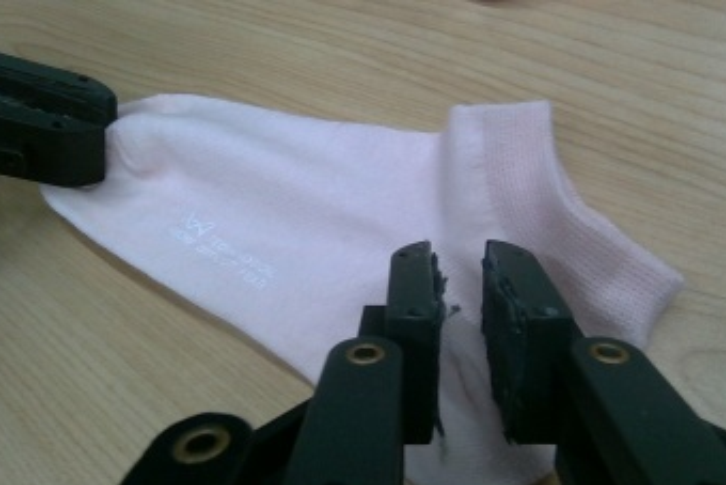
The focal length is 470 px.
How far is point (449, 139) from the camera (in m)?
0.121
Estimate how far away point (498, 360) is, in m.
0.082
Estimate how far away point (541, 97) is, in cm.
14.2
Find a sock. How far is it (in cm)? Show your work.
Location: (257, 204)
Opposite edges: (278, 353), (464, 108)
Size in pixels = √((464 - 278)² + (353 - 108)²) = 308 px
Physical size ≈ 7.8 cm
Distance from the camera = focal length × physical size / size in pixels = 470 × 7.8 / 308 = 11.9 cm
